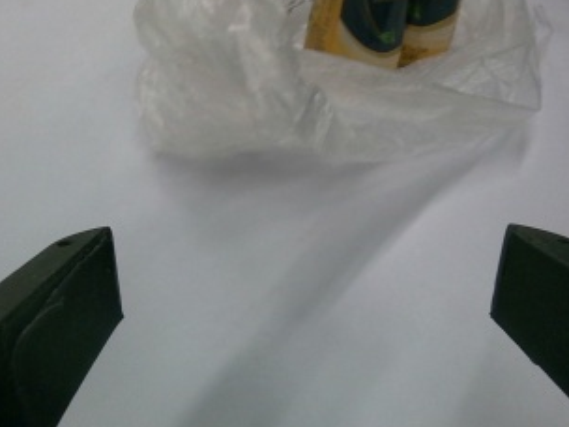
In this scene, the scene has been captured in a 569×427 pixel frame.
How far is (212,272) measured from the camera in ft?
0.586

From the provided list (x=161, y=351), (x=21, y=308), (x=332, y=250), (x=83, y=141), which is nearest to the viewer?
(x=21, y=308)

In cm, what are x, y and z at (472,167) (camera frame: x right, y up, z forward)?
(10.2, 2.5, 22.6)

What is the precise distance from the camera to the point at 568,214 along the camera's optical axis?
208 mm

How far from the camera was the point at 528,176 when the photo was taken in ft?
0.735

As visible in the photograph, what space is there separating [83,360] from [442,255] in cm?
15.8

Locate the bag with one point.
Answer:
(244, 94)

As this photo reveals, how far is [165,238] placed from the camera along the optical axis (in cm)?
18.9

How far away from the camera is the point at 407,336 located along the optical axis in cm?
16.4

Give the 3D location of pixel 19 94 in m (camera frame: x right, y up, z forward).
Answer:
(-0.169, 0.076, 0.251)

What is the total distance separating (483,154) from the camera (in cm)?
23.4

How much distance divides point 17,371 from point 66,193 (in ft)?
0.536

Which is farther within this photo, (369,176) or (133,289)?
(369,176)

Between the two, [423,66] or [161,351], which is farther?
[423,66]

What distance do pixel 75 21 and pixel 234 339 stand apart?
0.290 m

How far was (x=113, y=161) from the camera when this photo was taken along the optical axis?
8.58 inches

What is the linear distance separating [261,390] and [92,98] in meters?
0.206

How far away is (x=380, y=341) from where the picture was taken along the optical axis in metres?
0.162
